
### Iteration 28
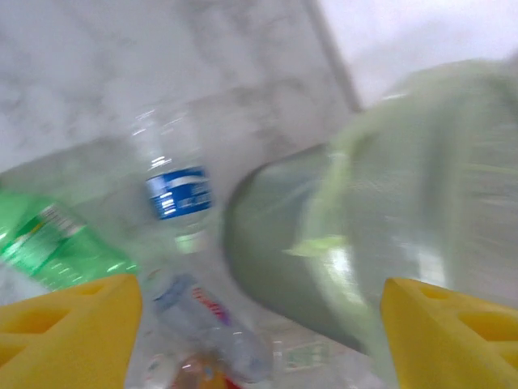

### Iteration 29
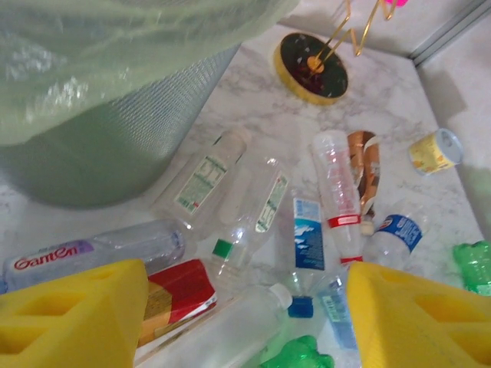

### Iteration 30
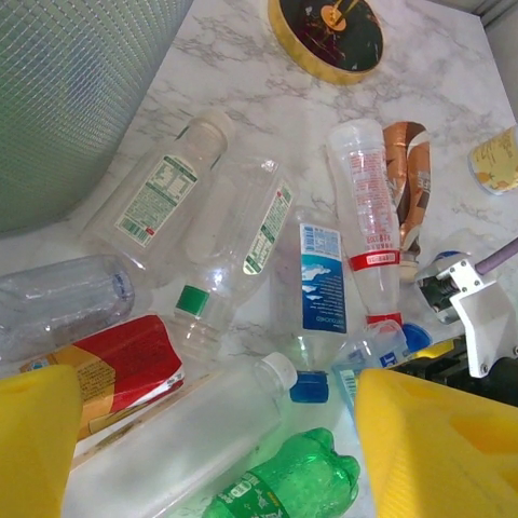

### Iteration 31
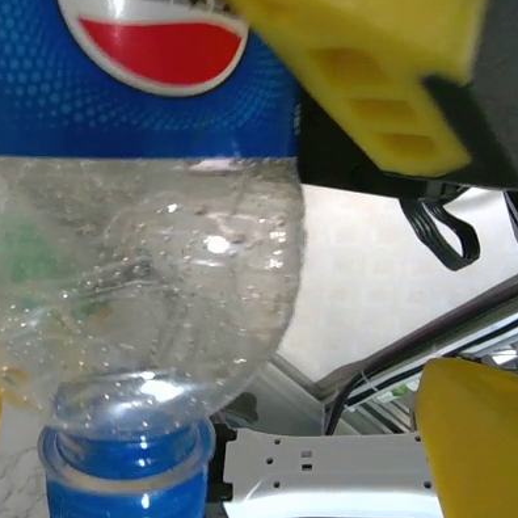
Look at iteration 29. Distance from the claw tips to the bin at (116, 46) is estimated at 8.5cm.
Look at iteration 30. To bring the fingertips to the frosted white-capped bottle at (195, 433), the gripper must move 1.6cm to the left, 17.0cm down and 11.9cm forward.
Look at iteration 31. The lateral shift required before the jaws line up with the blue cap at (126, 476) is 1.3cm to the left.
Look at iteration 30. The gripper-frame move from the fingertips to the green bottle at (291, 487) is 5.0cm to the right, 20.7cm down and 10.5cm forward.
